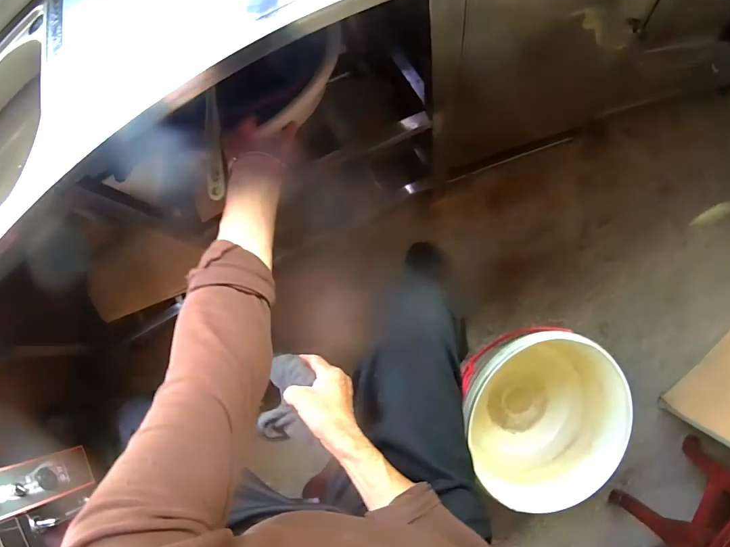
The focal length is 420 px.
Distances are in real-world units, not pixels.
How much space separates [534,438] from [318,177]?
0.79 metres

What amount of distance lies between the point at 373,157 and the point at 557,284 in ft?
1.72

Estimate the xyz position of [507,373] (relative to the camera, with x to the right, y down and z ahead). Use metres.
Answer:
(0.329, 0.221, 0.896)

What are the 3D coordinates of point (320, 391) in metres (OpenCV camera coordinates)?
(-0.050, 0.135, 0.463)

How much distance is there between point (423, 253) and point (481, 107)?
38.4 centimetres

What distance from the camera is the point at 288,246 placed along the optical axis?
1008mm

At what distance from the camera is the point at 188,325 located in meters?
0.32

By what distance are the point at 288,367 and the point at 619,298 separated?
0.82 meters

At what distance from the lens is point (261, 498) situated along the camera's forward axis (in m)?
0.48

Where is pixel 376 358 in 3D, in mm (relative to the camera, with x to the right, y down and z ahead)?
(14, 99, 480)

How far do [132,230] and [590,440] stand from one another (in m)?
1.15

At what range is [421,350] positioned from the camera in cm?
45.3

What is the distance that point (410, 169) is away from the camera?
0.93 meters

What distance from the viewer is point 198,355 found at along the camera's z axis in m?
0.29

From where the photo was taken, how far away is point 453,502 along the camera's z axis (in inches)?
16.00

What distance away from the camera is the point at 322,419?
44.0 cm

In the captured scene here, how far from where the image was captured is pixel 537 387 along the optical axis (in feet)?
2.86
